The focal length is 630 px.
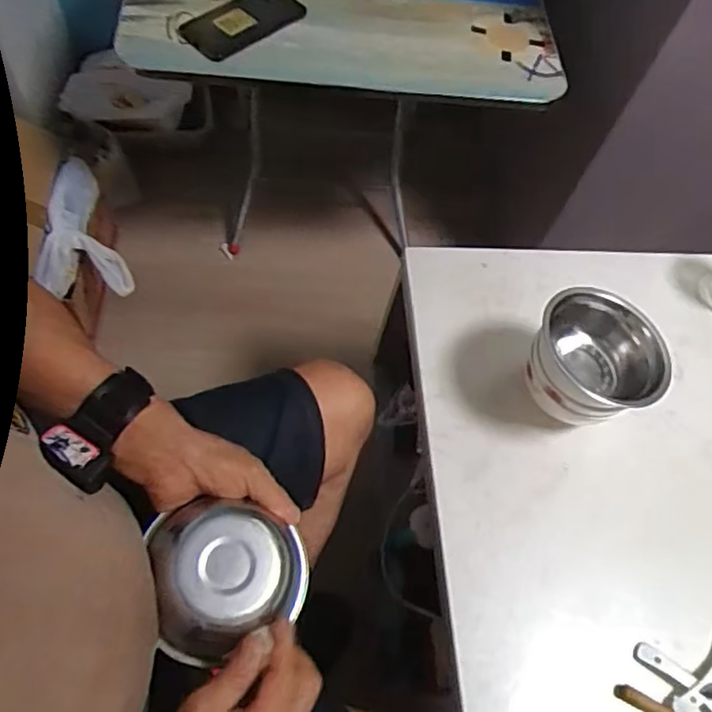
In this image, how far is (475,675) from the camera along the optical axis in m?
0.559

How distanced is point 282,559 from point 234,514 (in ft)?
0.159

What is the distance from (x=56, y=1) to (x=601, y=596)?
1.312m

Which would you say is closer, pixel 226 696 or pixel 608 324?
pixel 226 696

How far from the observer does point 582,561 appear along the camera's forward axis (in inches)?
24.41

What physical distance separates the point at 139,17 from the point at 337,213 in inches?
22.76

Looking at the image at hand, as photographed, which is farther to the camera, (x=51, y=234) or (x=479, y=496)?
(x=51, y=234)

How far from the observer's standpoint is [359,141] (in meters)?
1.263

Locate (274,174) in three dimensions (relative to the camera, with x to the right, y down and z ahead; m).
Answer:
(-0.170, -0.376, 1.309)

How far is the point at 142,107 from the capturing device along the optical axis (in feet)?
3.814

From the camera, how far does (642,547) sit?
635 mm

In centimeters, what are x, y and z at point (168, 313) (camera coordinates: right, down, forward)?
(-35.4, -8.0, 118.9)

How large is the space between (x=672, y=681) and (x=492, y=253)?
48.3 cm

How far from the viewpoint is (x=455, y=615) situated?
587 mm

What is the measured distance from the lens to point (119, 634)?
387 mm

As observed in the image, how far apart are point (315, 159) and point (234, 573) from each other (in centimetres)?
101.3

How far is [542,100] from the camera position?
80.5 centimetres

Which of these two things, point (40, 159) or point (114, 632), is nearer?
point (114, 632)

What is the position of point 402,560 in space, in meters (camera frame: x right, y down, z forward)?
(0.063, 0.279, 0.860)

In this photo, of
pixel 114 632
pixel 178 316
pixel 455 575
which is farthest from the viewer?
pixel 178 316

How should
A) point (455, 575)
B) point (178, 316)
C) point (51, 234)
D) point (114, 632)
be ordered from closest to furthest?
point (114, 632)
point (455, 575)
point (51, 234)
point (178, 316)

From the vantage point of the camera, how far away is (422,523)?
886 mm

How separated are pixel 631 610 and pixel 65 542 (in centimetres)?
51.7
